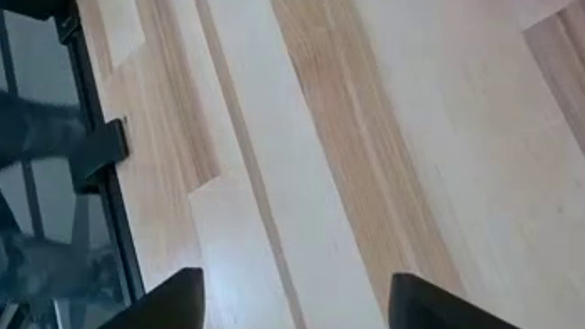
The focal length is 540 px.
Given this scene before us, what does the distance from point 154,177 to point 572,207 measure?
213mm

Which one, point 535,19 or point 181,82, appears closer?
point 535,19

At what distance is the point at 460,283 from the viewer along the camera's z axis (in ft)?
0.68

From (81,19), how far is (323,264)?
0.823 feet

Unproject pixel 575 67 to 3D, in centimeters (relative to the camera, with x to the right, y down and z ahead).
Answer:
(9.4, -3.2, 19.0)

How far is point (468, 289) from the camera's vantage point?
204mm

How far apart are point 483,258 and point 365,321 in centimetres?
5.6

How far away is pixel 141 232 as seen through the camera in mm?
315

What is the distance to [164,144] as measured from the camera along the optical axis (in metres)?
0.31

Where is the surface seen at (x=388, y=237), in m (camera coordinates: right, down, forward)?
(0.039, 0.030, 0.224)

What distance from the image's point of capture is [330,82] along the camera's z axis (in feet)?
0.81

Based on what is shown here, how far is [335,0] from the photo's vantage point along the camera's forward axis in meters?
0.25

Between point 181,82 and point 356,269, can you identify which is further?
point 181,82

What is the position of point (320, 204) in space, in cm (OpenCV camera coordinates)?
(1.2, 1.8, 24.4)

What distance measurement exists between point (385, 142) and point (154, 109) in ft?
0.49

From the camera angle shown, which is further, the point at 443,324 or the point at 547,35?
the point at 547,35

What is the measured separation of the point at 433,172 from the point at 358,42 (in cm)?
6.6

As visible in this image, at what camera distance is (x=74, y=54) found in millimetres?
371

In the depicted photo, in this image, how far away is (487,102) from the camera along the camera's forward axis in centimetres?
20.6

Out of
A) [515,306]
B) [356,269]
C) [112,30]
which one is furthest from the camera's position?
[112,30]

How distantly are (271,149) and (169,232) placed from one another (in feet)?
0.27

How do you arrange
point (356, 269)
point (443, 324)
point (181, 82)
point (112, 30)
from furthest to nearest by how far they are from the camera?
point (112, 30), point (181, 82), point (356, 269), point (443, 324)

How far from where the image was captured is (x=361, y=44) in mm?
239
